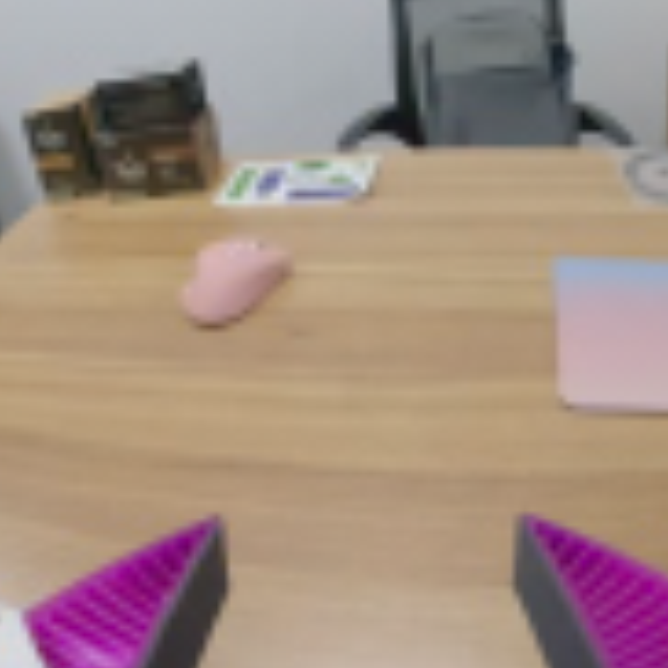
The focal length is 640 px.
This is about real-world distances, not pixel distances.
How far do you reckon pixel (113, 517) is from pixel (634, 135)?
Roughly 185.1 cm.
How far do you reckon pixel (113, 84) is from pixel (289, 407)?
Roughly 55.8 cm.
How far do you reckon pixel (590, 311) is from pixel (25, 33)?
Roughly 233.2 cm.
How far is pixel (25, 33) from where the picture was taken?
I'd estimate 203.5 cm.
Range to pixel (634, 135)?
It's about 174.2 cm away.
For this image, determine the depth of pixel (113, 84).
The depth is 78.7 cm.
